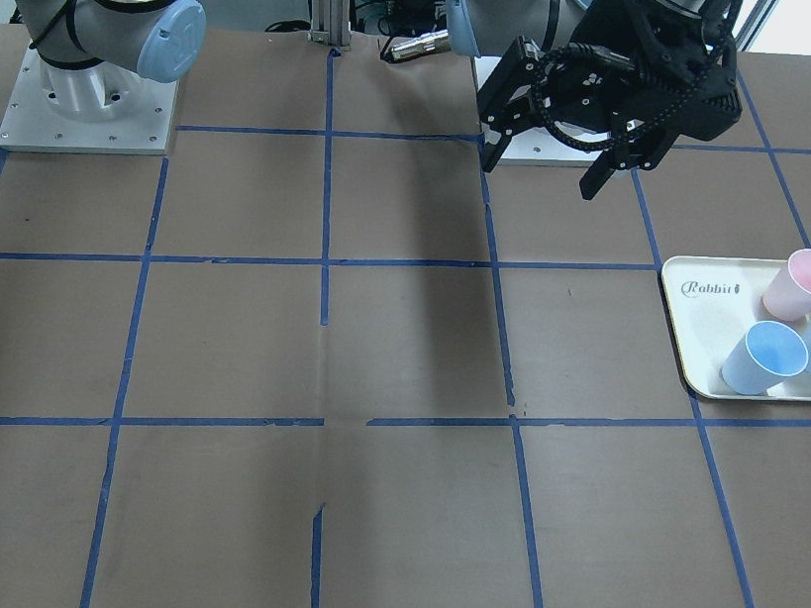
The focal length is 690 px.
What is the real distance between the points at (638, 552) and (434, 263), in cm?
45.1
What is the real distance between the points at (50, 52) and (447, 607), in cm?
90.8
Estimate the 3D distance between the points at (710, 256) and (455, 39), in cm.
47.9
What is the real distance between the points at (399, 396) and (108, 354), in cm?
37.6
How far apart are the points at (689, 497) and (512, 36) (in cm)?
64.5
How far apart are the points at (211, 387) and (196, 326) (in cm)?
9.2
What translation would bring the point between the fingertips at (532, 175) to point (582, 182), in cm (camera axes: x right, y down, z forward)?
4.4, 0.4, 0.9
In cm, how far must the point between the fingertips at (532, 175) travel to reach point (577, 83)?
9.8
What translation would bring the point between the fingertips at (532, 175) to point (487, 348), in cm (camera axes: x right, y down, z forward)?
1.8, 15.6, 34.6
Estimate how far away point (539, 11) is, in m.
0.935
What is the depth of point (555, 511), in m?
0.812
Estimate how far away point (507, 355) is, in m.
0.909
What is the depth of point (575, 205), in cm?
104.4
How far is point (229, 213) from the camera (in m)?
1.004
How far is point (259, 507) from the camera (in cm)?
79.8
